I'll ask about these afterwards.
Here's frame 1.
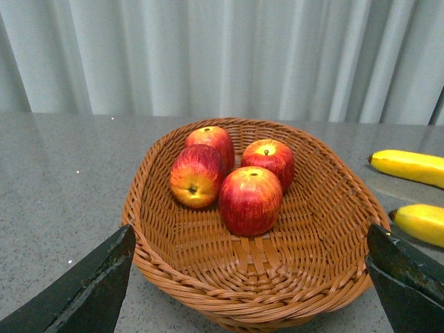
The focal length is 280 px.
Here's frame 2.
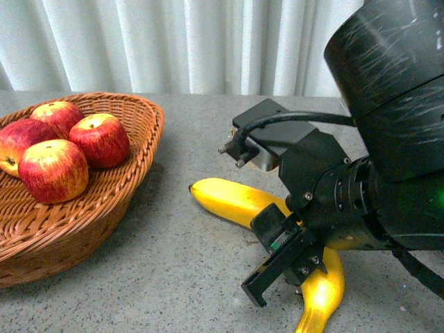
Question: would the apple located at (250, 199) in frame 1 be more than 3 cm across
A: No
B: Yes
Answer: B

